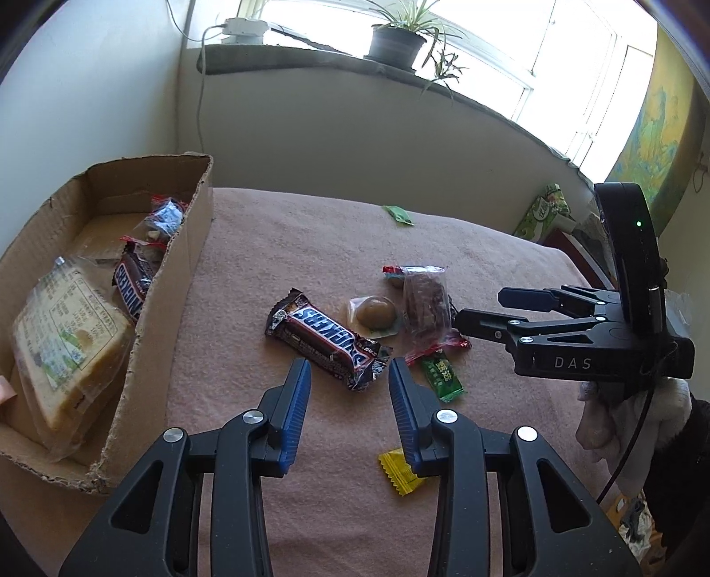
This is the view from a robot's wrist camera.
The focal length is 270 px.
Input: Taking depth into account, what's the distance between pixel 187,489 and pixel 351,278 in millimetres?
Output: 194 millimeters
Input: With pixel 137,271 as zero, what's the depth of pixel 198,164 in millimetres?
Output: 63 millimeters
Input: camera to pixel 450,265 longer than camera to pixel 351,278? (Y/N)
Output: Y
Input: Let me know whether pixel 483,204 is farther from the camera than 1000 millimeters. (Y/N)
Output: N
